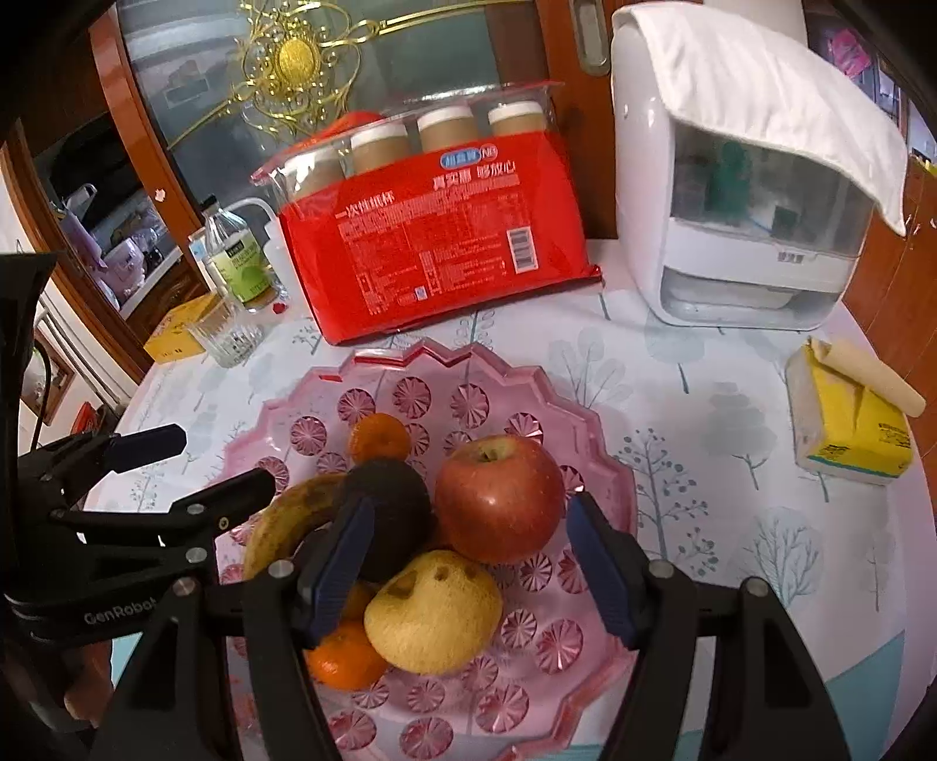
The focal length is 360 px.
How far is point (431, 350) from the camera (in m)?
0.24
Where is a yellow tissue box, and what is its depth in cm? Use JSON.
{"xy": [170, 342], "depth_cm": 43.6}
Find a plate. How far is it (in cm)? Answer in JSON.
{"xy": [519, 701], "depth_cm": 12.3}
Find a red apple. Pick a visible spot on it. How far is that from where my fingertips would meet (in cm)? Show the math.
Where the fingertips would meet: pixel (472, 501), depth ≈ 12.9 cm
Red apple: pixel (499, 487), depth ≈ 15.6 cm
Ahead = object depth - fingertip depth = 15.6 - 12.9 = 2.7 cm
Right of the fingertips ≈ 1.2 cm
Down from the fingertips ≈ 0.1 cm
Distance = sqrt(ahead^2 + right^2 + down^2) = sqrt(2.7^2 + 1.2^2 + 0.1^2) = 3.0 cm
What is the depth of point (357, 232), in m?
0.28
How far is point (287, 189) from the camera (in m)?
0.27
